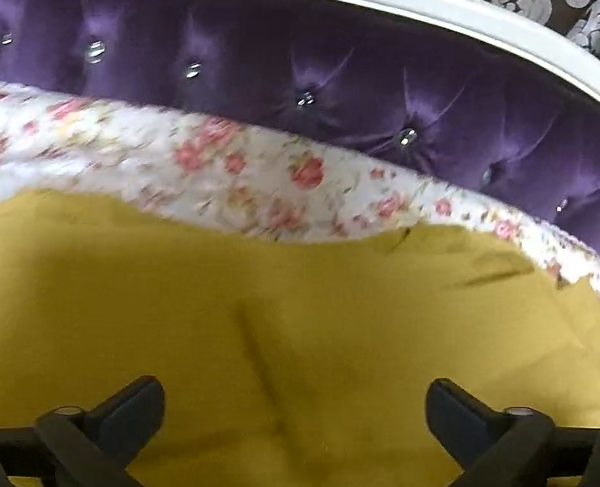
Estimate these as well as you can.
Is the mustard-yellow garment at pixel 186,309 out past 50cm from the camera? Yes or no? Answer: no
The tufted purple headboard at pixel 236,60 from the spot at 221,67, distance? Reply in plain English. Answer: Best guess: 1.5cm.
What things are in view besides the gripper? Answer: Yellow cloth, floral fabric, purple tufted headboard
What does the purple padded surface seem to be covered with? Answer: It seems to be covered with a soft, velvety fabric with shiny buttons.
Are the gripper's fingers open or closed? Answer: Open
